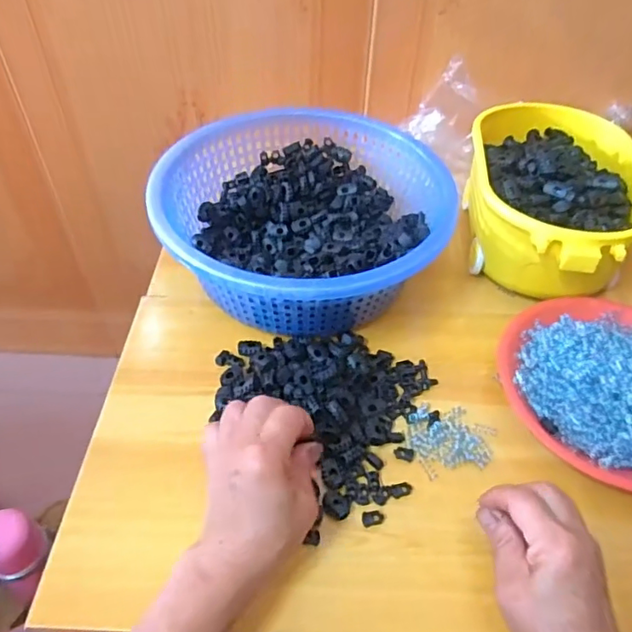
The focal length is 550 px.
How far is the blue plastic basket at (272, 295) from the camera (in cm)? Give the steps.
Edge pixels: (146, 216), (458, 216)
Real span ≈ 30.8 cm
Apparent span = 458 - 146 = 312 px
Distance = focal length * real span / apparent span = 550 * 30.8 / 312 = 54.3 cm
